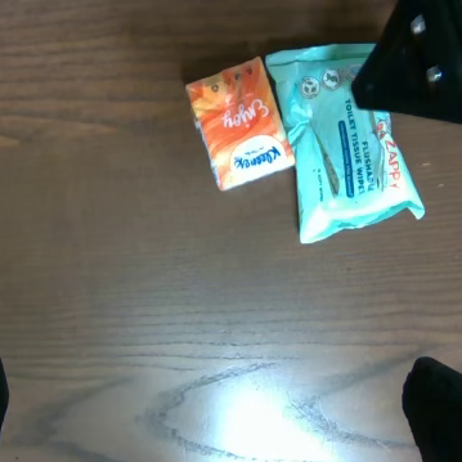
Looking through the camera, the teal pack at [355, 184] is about 25.8cm away.
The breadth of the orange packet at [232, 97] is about 5.0cm.
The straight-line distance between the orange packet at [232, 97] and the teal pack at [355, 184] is 9.6cm.
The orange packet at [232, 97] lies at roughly 27.1cm from the camera.
